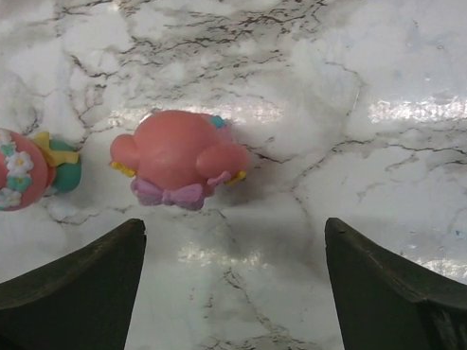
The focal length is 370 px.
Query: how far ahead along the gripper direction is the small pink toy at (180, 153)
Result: 0.02 metres
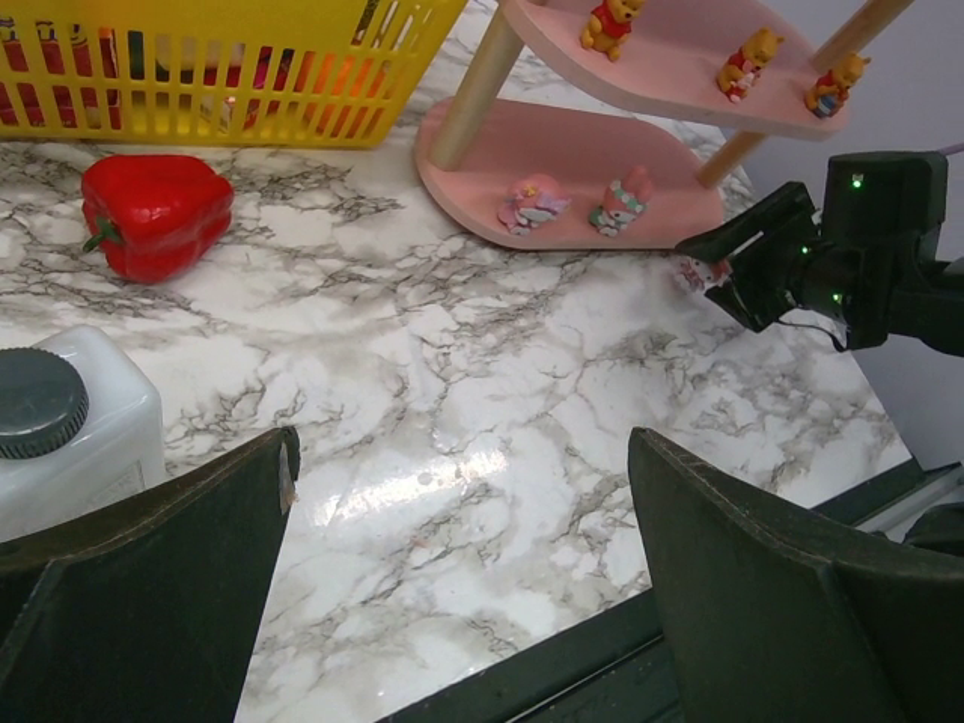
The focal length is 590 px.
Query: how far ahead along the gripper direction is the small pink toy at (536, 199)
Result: 0.34 metres
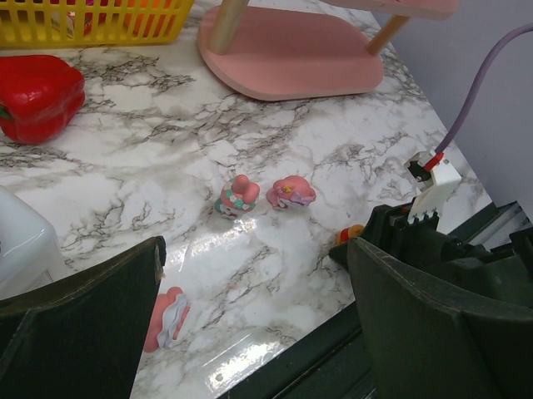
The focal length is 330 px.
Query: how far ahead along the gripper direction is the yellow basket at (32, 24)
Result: 0.28 metres
